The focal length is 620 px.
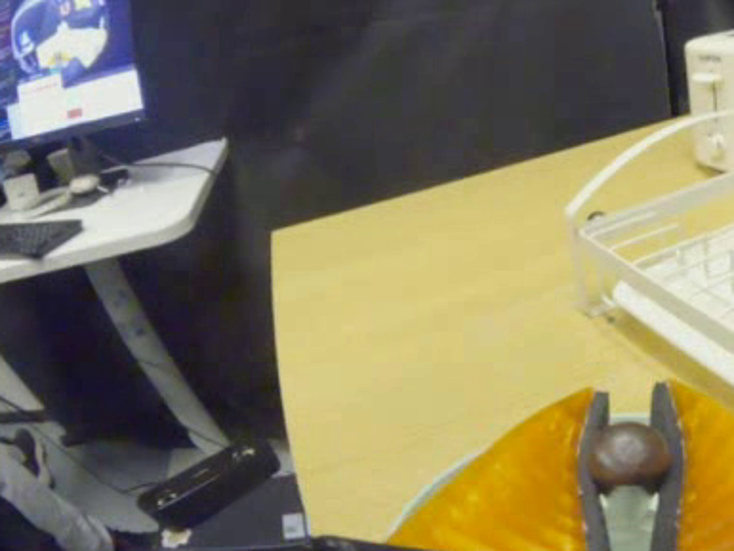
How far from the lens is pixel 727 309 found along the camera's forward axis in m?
0.338

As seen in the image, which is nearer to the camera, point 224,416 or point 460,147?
point 460,147

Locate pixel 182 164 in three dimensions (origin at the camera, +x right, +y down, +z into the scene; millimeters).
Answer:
(-341, -195, 1047)

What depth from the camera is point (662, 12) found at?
3.311 feet

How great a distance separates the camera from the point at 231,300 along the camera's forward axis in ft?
3.893

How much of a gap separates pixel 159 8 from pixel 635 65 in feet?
3.015

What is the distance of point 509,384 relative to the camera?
37.6 centimetres

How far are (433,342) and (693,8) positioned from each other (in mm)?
984

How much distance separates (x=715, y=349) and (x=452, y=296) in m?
0.249

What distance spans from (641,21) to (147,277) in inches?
44.22

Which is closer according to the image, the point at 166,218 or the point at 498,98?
the point at 166,218

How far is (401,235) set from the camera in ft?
2.061

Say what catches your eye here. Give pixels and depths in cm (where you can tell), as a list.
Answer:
- table (426, 306): 49.1 cm
- monitor (44, 52)
- desk (130, 210): 90.6 cm

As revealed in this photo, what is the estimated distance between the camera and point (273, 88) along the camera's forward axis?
1.021 meters

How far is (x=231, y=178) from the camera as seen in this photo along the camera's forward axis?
1.087 m

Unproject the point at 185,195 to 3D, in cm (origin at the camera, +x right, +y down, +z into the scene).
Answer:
(-28.8, -12.0, 91.7)

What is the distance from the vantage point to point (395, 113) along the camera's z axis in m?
1.053

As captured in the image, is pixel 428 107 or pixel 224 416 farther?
pixel 224 416
